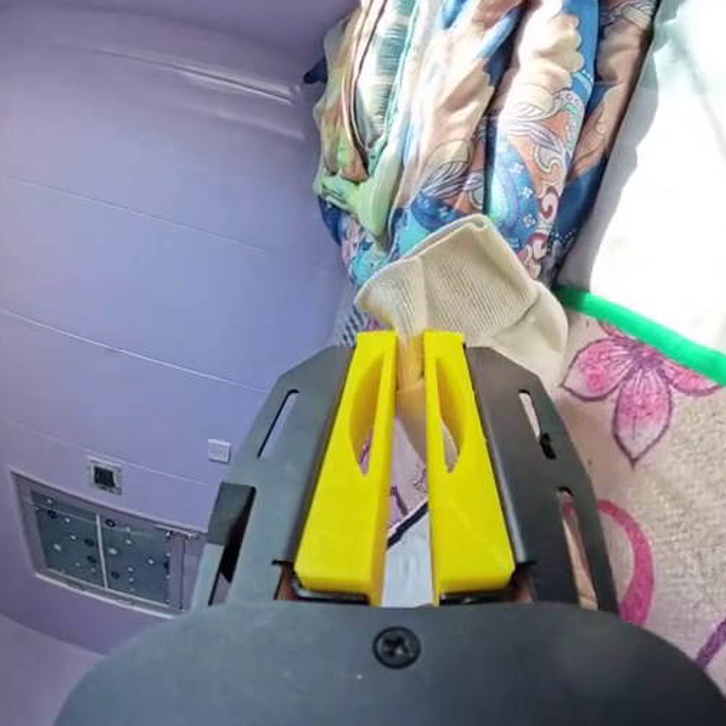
Q1. How far back from the lens is the spot at pixel (258, 246) (cm)?
A1. As far as I can tell, the spot at pixel (258, 246) is 135 centimetres from the camera.

Q2. distance camera the spot at pixel (363, 554)
I need it in cm.
A2. The depth of the spot at pixel (363, 554) is 6 centimetres.

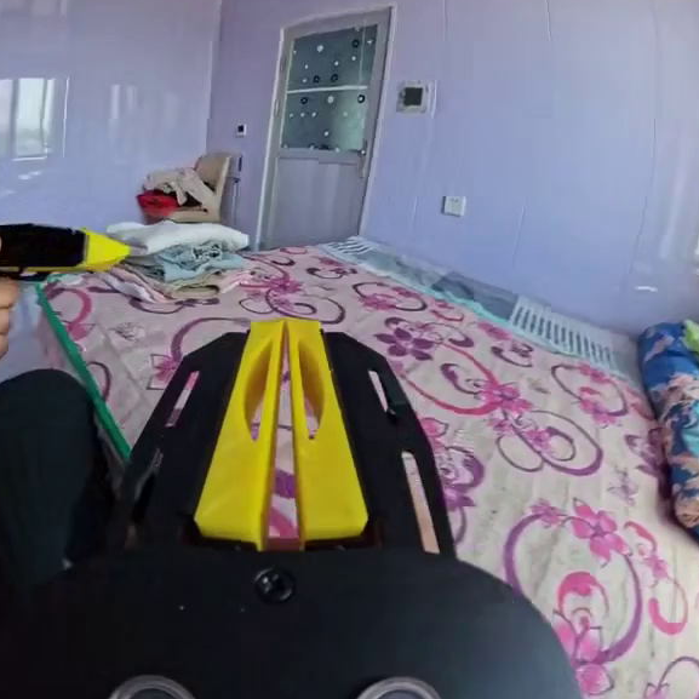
Q3. How far back from the lens is the spot at pixel (278, 137) (cm)?
A3. As far as I can tell, the spot at pixel (278, 137) is 196 centimetres from the camera.

Q4. distance camera the spot at pixel (72, 172)
I need it in cm.
A4. The depth of the spot at pixel (72, 172) is 158 centimetres.

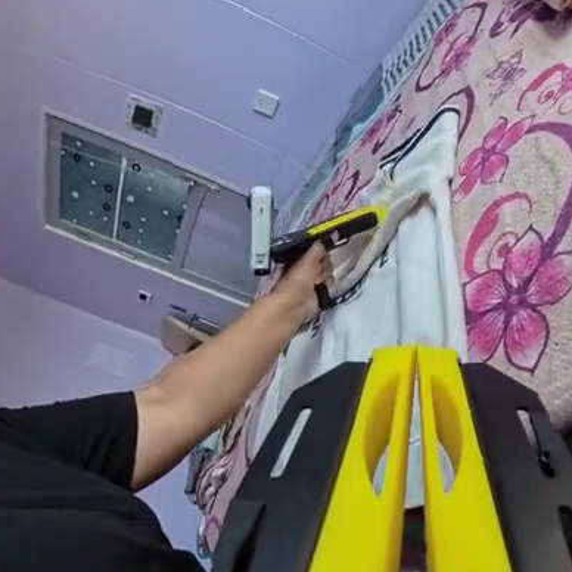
Q5. How far back from the lens is the spot at pixel (180, 182) (cm)?
A5. As far as I can tell, the spot at pixel (180, 182) is 212 centimetres from the camera.

Q6. distance camera the spot at pixel (269, 53)
I need it in cm.
A6. The depth of the spot at pixel (269, 53) is 156 centimetres.

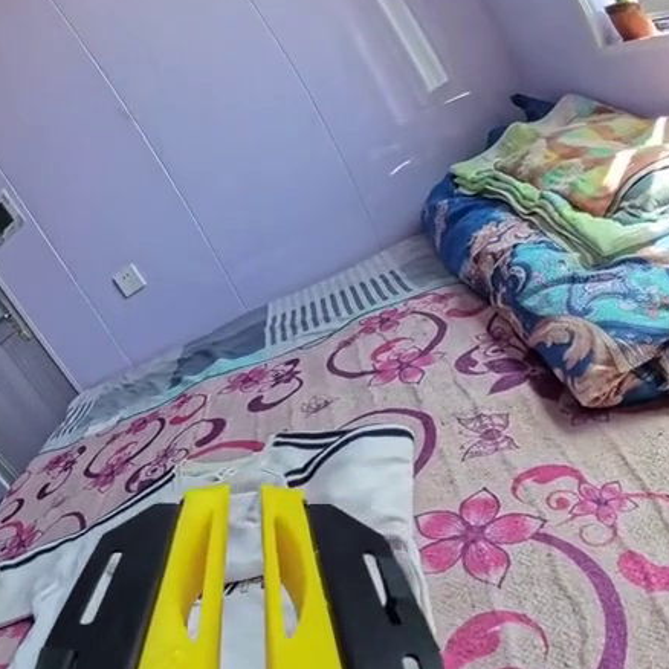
Q7. How far back from the lens is the spot at pixel (214, 312) (cm)?
A7. As far as I can tell, the spot at pixel (214, 312) is 155 centimetres from the camera.

Q8. distance camera the spot at pixel (234, 222)
I need it in cm.
A8. The depth of the spot at pixel (234, 222) is 146 centimetres.

